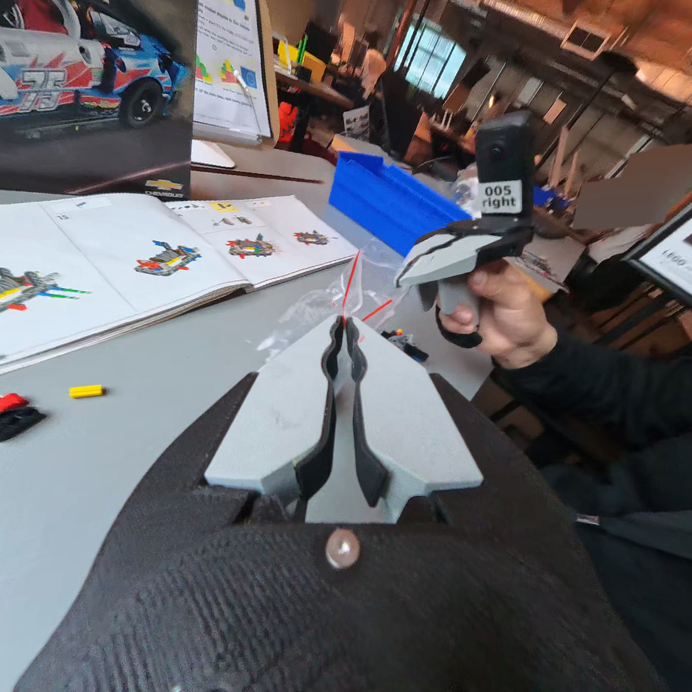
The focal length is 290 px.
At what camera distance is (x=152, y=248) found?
32.3 cm

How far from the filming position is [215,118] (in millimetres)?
467

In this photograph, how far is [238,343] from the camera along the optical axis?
293 millimetres

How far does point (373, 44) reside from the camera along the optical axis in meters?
4.39

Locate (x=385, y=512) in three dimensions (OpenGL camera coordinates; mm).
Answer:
(32, -136, -237)

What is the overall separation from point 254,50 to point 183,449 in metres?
0.69

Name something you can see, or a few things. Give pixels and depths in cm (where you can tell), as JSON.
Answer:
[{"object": "blue bin", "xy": [385, 202], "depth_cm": 58.5}, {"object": "grey table", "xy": [168, 430], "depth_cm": 21.3}, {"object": "clear plastic bag", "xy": [350, 296]}, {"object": "booklet", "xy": [131, 262], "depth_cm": 29.9}]

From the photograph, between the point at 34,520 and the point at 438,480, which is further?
the point at 34,520

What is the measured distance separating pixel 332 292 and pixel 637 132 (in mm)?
7610

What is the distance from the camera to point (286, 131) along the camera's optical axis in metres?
1.88

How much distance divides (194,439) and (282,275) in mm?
342

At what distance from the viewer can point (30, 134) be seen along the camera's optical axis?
28.9 cm

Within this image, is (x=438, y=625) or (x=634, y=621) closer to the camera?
(x=438, y=625)

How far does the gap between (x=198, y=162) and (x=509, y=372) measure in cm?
63.7

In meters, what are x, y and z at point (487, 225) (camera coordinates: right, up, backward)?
(0.130, 0.110, -0.266)

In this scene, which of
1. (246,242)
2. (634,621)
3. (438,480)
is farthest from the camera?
(246,242)

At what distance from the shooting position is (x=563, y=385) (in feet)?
1.30

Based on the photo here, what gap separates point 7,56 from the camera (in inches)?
9.86
